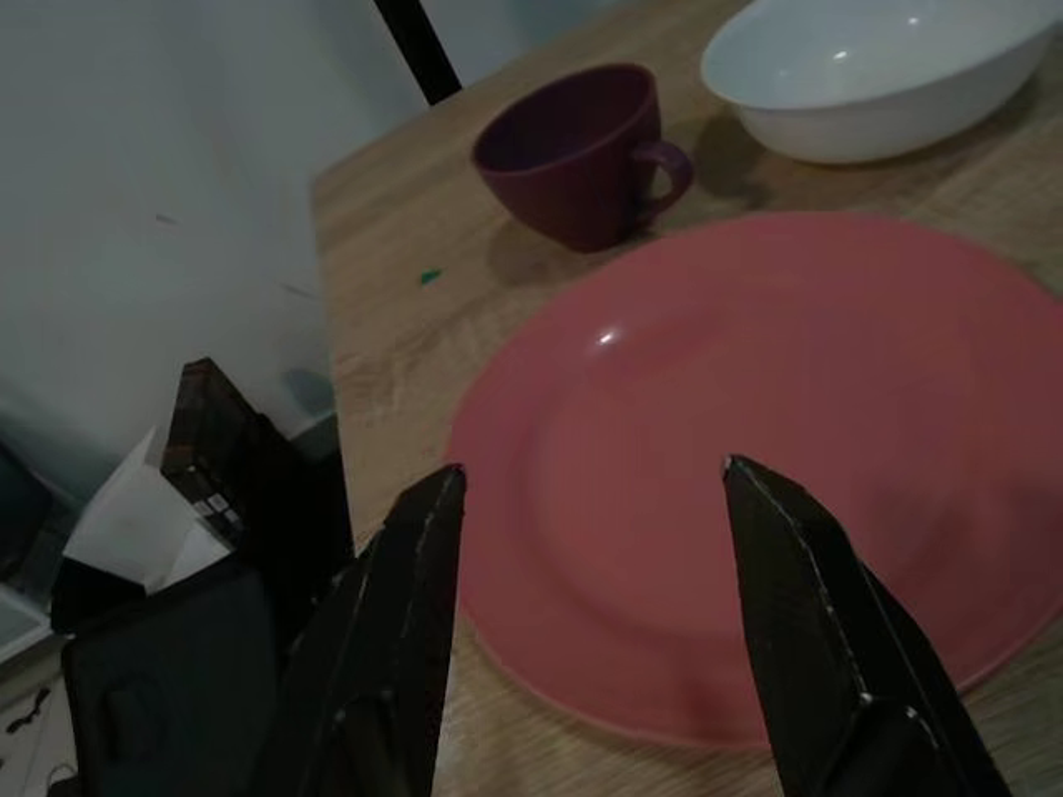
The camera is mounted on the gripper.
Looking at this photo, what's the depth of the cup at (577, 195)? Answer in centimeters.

about 31.3 centimeters

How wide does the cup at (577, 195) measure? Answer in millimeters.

about 82 millimeters

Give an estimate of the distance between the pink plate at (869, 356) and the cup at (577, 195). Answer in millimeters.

about 147 millimeters

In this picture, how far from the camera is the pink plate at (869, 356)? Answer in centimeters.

about 23.6 centimeters

